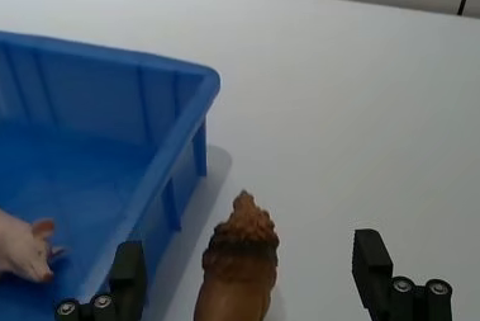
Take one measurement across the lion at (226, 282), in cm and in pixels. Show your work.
Actual span ~ 3.1 cm
Edges: (202, 276), (271, 293)
Apparent span = sqrt((271 - 202)**2 + (293 - 276)**2) = 71 px
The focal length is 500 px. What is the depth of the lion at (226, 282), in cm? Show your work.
Depth = focal length * actual span / apparent span = 500 * 3.1 / 71 = 21.8 cm
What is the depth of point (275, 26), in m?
0.480
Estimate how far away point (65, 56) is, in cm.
31.7
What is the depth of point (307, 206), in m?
0.317
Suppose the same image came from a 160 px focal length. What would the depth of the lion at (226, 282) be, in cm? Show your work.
Depth = focal length * actual span / apparent span = 160 * 3.1 / 71 = 7.0 cm
